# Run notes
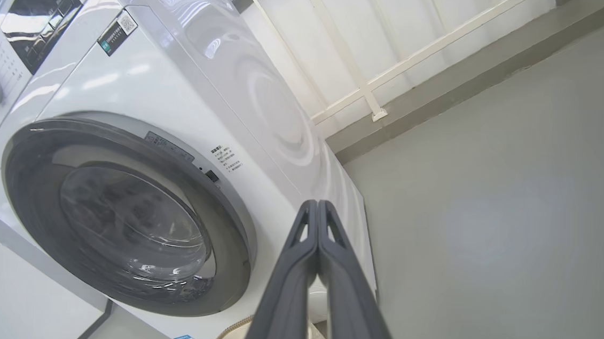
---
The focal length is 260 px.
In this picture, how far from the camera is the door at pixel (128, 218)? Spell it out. Fifty-nine centimetres
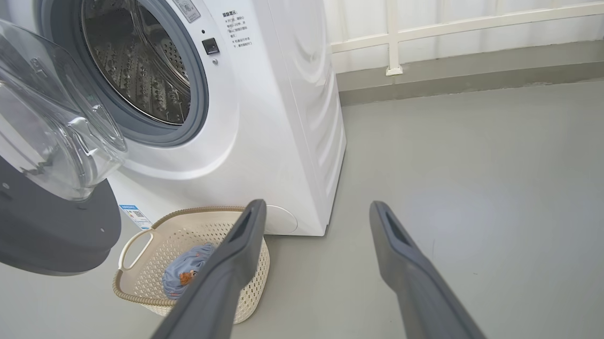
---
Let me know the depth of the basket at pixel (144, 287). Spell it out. Fifty-five centimetres
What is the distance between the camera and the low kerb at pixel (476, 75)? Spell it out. Ninety-five centimetres
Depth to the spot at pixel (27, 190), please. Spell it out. Twenty-seven centimetres
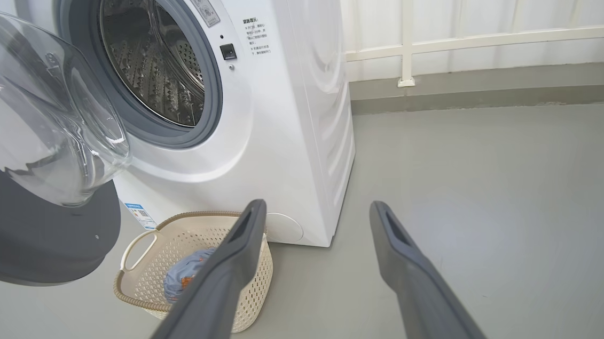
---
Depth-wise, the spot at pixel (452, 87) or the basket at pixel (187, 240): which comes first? The basket at pixel (187, 240)
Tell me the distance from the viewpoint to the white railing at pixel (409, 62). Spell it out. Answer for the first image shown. One hundred two centimetres
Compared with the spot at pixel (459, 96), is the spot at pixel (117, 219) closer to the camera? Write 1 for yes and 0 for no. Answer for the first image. 1
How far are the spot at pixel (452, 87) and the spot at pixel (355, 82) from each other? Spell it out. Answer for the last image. Forty centimetres
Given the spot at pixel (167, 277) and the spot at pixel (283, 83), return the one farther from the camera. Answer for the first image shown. The spot at pixel (283, 83)
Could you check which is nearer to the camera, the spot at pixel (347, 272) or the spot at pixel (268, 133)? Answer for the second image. The spot at pixel (268, 133)
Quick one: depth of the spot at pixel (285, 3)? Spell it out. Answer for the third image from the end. One hundred centimetres
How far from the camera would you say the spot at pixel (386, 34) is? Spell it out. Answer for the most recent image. One hundred two centimetres
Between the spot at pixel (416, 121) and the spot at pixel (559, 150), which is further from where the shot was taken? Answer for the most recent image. The spot at pixel (416, 121)
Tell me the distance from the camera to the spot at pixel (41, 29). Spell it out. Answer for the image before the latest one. Forty-three centimetres
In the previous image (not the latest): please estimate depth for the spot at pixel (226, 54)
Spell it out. Thirty-nine centimetres
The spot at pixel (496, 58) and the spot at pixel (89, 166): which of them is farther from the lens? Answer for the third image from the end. The spot at pixel (496, 58)
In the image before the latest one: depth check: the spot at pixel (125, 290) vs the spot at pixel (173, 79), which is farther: The spot at pixel (173, 79)
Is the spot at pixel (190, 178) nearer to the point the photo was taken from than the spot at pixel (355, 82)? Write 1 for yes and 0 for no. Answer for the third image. 1
